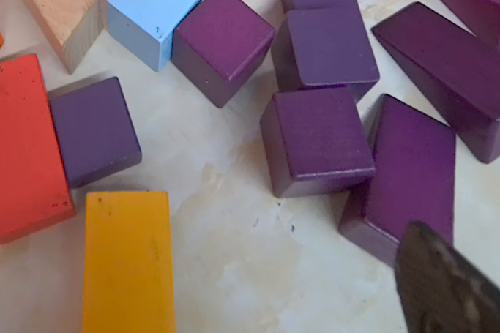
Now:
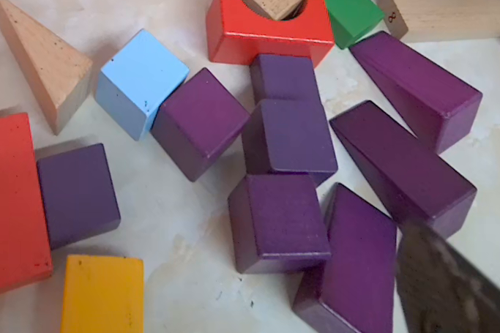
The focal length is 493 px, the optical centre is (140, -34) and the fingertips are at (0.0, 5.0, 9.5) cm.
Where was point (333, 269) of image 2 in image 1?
[380, 185]
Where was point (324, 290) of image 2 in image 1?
[370, 208]
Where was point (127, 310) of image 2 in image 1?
[154, 245]
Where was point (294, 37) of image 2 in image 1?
out of view
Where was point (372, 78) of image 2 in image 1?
out of view
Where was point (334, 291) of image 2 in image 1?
[382, 209]
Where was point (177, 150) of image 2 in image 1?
[199, 75]
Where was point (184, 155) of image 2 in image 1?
[207, 80]
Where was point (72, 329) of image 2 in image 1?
[95, 269]
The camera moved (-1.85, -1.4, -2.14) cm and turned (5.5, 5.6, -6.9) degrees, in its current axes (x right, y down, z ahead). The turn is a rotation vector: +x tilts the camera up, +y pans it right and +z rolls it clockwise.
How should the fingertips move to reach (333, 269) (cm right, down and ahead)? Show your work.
In image 1: (380, 185)
Lens distortion: small
Corrected for the turn = (380, 185) rotated by (-5.5, -5.6, 6.9) degrees = (303, 259)
Disparity in x = 303 - 333 = -30 px
Pixels from centre = 303 - 140 = 163 px
Depth = (focal length * move right - pixels from centre * move ahead) / disparity = (493 * (-1.85) - 163 * (-2.14)) / (-30) = (-912.05 - (-348.82)) / (-30) = -563.23 / (-30) = 18.8 cm
Right of the camera: about 7.4 cm
Down from the camera: about 10.8 cm
From the fingertips = (right, down, depth) - fingertips = (7.4, 10.8, 18.8) - (0.0, 5.0, 9.5) = (7.4, 5.8, 9.3) cm
Between the fingers? no
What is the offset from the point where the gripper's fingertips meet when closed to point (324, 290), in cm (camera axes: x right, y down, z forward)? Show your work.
In image 1: (370, 208)
Lens distortion: small
Corrected for the turn = (370, 208) rotated by (-5.5, -5.6, 6.9) degrees = (291, 283)
Disparity in x = 291 - 324 = -33 px
Pixels from centre = 291 - 140 = 151 px
Depth = (focal length * move right - pixels from centre * move ahead) / disparity = (493 * (-1.85) - 151 * (-2.14)) / (-33) = (-912.05 - (-323.14)) / (-33) = -588.91 / (-33) = 17.8 cm
Right of the camera: about 6.7 cm
Down from the camera: about 11.0 cm
From the fingertips = (right, down, depth) - fingertips = (6.7, 11.0, 17.8) - (0.0, 5.0, 9.5) = (6.7, 6.0, 8.3) cm
Between the fingers? no
